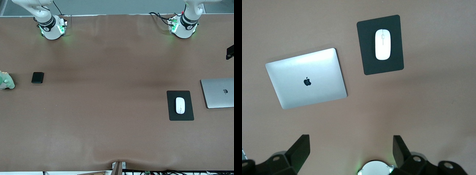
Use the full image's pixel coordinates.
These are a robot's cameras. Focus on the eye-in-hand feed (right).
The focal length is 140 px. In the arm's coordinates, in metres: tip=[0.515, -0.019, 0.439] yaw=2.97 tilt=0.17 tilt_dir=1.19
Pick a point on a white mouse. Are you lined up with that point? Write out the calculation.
White mouse: at (383, 44)
Going straight down, the gripper lands at: (361, 77)
Offset right in the image ≈ 0.084 m
Offset up in the image ≈ 0.129 m
Image right, in the arm's axes = (cos(yaw), sin(yaw)) = (cos(2.97), sin(2.97)) = (-0.985, 0.171)
Image up, in the arm's axes = (-sin(yaw), cos(yaw)) = (-0.171, -0.985)
Move = offset right * image right + offset up * image up = 0.084 * (-0.985, 0.171) + 0.129 * (-0.171, -0.985) = (-0.105, -0.113) m
Target = tip + move = (0.515, -0.019) + (-0.105, -0.113) = (0.410, -0.132) m
Distance to move = sqrt((-0.105)^2 + (-0.113)^2) = 0.154 m
Lined up (within 0.02 m)? 0.154 >= 0.02, so no
